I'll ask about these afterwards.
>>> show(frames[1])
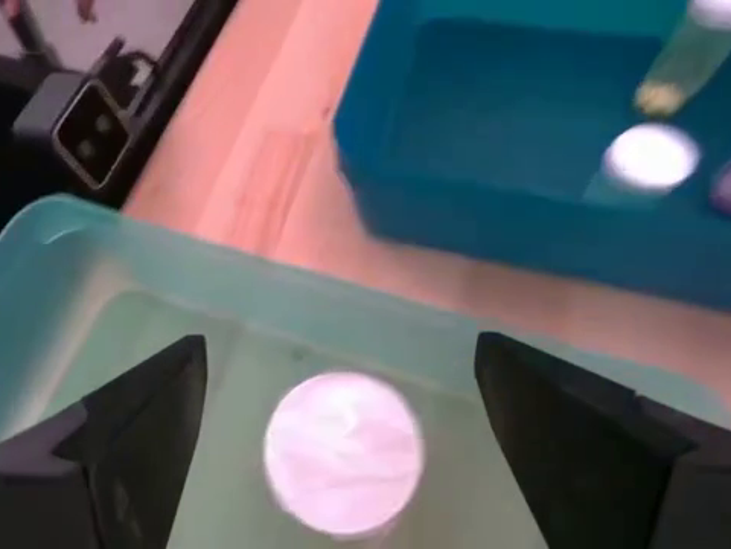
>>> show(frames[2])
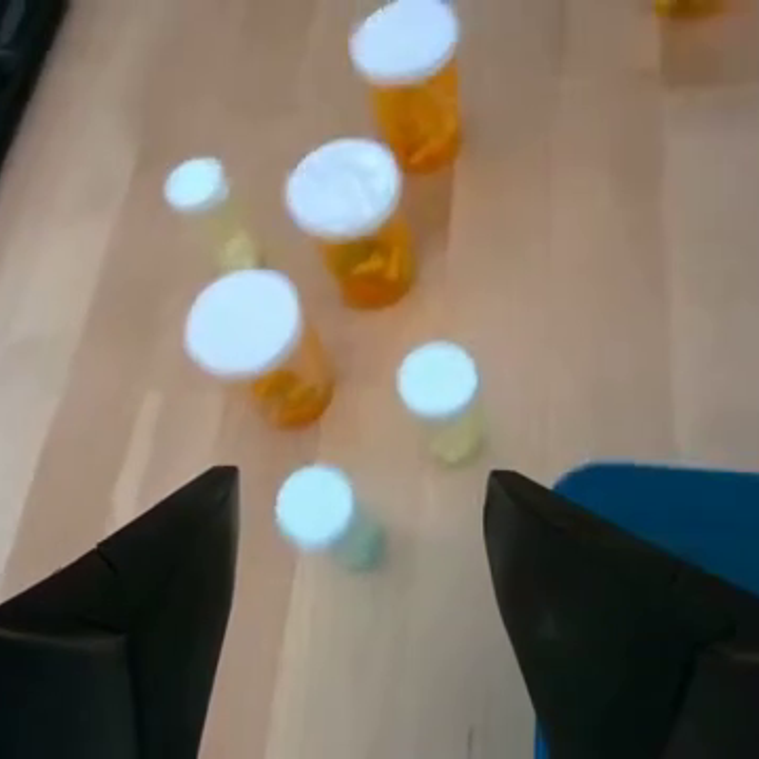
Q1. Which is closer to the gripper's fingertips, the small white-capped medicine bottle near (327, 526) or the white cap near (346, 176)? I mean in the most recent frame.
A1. small white-capped medicine bottle

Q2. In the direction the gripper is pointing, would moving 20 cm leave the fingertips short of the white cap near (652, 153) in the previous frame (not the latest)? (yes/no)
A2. no

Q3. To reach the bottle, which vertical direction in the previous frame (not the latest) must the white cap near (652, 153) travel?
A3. up

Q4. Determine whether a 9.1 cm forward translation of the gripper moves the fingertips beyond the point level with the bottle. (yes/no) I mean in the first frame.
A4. no

